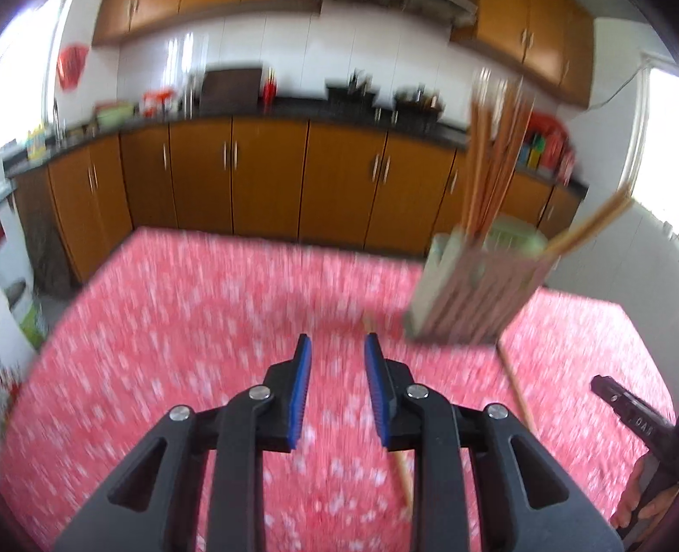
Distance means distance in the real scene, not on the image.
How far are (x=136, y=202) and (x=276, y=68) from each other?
4.106 ft

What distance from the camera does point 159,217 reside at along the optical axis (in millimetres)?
1365

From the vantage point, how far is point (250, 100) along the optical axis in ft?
4.625

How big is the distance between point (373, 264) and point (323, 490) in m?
0.312

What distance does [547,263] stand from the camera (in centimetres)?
21.2

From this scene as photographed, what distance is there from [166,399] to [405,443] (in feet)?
0.731

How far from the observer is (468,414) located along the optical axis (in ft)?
0.234

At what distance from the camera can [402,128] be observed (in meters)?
1.151

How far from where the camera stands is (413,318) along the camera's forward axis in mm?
296

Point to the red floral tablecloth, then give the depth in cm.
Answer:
(187,323), 25.9 cm

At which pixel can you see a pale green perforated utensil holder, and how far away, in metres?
[478,289], 0.235 metres

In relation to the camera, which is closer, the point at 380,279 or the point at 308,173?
the point at 380,279

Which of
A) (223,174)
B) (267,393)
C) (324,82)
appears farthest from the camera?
(324,82)

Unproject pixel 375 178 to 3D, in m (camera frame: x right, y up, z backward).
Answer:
(0.183, 0.502, -1.305)

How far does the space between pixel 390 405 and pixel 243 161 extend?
1.390 metres

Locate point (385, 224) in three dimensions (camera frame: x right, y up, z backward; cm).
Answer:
(25.7, 28.8, -147.5)

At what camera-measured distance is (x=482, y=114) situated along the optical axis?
114mm

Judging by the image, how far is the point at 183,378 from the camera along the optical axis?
208mm
